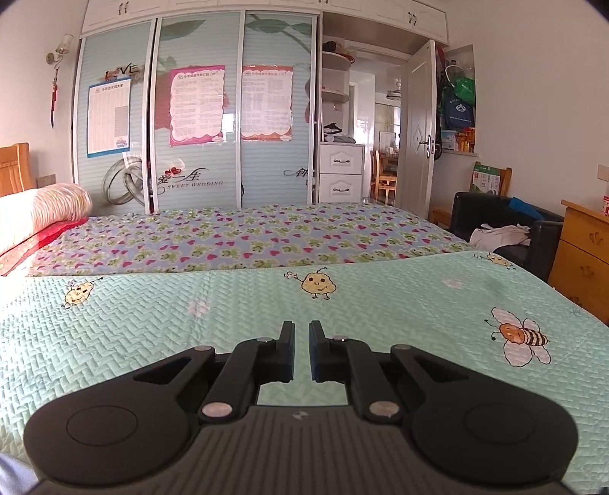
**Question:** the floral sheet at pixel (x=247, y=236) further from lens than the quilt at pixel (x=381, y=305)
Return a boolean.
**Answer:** true

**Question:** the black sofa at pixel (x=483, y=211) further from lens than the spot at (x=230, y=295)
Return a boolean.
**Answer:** true

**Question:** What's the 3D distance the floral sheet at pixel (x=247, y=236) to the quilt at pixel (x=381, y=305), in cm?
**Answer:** 52.1

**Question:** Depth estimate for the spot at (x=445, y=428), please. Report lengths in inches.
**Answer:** 1.9

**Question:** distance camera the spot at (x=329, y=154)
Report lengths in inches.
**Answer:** 83.0

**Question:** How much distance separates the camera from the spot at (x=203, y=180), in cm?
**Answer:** 202.0

